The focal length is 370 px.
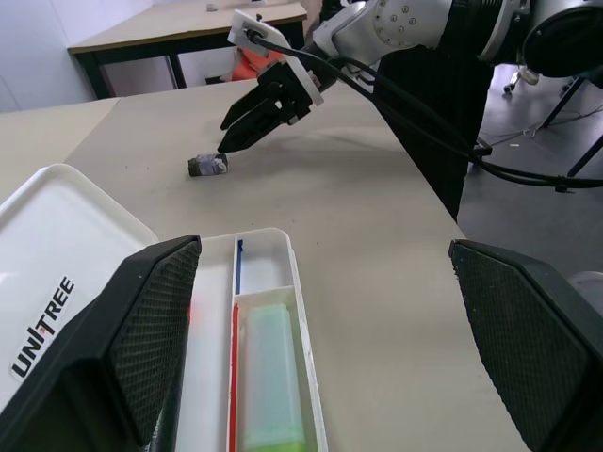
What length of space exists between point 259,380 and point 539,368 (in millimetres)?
136

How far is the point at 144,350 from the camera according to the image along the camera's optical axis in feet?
0.22

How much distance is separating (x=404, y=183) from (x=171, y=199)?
21.2 centimetres

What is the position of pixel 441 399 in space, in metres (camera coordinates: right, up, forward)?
(0.063, -0.075, 0.163)

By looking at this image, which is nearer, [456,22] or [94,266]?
[94,266]

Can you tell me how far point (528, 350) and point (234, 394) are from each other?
0.14 meters

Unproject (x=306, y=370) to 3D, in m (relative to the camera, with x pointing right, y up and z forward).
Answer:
(0.003, -0.068, 0.180)

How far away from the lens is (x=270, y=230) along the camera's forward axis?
0.846 ft

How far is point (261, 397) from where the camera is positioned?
0.552 ft

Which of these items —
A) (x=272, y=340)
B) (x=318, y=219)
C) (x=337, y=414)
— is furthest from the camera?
(x=318, y=219)

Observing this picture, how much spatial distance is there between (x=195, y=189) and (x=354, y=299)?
207 millimetres

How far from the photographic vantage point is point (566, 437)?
6.2cm

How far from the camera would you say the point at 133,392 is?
63 mm

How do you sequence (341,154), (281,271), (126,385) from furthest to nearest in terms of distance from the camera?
(341,154), (281,271), (126,385)

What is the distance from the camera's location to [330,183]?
33.4cm

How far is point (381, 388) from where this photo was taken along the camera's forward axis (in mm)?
172

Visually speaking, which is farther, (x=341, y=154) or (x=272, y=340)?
(x=341, y=154)

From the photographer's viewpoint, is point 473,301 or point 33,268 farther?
point 33,268

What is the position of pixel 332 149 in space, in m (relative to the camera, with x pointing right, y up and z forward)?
(0.034, 0.084, 0.390)

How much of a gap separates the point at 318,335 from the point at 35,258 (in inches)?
5.69

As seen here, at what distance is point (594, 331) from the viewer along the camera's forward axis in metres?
0.06

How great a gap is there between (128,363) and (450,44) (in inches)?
14.12

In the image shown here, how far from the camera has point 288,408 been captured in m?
0.16
